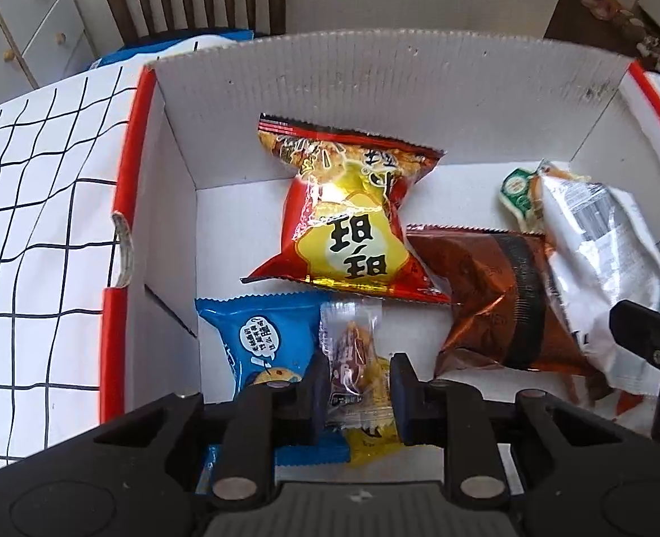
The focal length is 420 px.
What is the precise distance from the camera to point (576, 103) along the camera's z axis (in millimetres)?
221

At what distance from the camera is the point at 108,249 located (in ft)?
0.815

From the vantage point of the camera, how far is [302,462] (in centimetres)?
18.2

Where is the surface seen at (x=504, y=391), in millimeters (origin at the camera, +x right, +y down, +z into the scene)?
(95, 68, 210)

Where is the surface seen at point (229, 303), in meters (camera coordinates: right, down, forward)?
(-0.048, 0.017, 0.197)

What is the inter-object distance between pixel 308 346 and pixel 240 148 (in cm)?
12.1

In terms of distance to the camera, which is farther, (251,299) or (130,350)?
(251,299)

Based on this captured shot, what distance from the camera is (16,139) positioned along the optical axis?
0.952 feet

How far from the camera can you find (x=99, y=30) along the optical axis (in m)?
0.816

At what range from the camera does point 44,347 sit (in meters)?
0.218

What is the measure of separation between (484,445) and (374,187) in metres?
0.140

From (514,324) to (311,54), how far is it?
0.156m

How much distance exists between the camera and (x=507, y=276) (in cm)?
17.7

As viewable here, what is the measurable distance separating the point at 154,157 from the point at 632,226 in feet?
0.787

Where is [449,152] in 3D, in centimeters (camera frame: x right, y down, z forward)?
(7.7, -7.6, 26.0)

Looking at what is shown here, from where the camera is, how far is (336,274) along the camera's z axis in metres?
0.199

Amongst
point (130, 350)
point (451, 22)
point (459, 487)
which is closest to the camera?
point (459, 487)

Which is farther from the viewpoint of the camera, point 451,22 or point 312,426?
point 451,22

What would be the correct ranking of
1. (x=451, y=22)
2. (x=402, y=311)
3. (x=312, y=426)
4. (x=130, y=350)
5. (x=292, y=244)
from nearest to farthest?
(x=312, y=426)
(x=130, y=350)
(x=292, y=244)
(x=402, y=311)
(x=451, y=22)

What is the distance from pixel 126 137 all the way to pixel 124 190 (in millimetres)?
26

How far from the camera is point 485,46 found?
0.186m

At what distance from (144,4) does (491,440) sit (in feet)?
3.517

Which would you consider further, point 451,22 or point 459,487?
point 451,22
